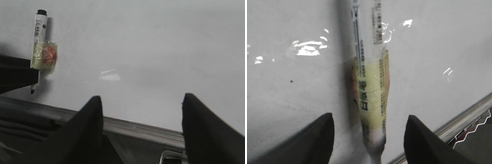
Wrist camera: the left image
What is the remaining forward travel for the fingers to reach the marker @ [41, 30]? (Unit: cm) 25.9 centimetres
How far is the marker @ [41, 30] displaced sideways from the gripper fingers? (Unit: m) 0.165 metres to the left
